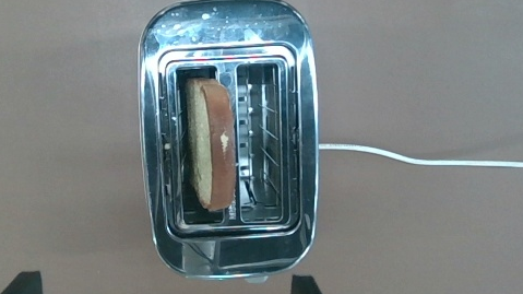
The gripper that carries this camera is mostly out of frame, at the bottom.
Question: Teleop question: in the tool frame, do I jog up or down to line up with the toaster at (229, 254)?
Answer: Down.

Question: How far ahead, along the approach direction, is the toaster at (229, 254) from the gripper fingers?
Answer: Roughly 21 cm.

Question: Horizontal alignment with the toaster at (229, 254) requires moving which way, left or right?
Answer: Right.

